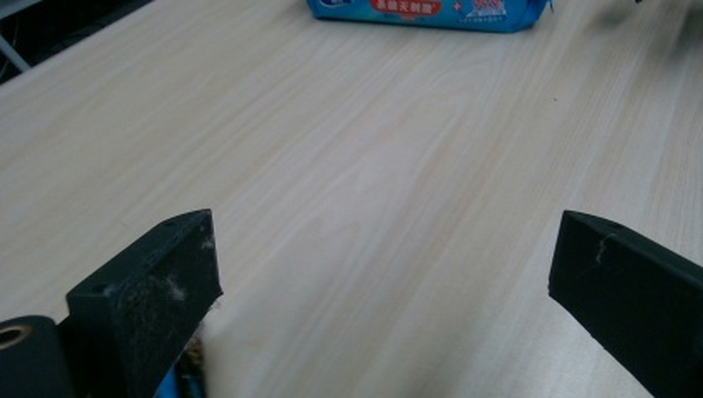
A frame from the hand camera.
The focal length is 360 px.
Going by depth from the camera, is pixel [80, 204] the nearer one relative to the blue toy car at [176, 382]? Reply YES or NO. NO
farther from camera: pixel [654, 110] than pixel [405, 53]? Reply YES or NO. NO
Does pixel [344, 135] sit beyond the 10 cm mark from the camera? Reply YES or NO. YES
Which is closer: pixel [533, 30], pixel [655, 173]? That's pixel [655, 173].
If I'm looking through this camera, how far away is pixel [494, 312]? Pixel [494, 312] sits about 17.5 cm away.
Estimate how far the blue toy car at [176, 382] lies from pixel [405, 53] in the physical scene. I'd say 27.9 cm.
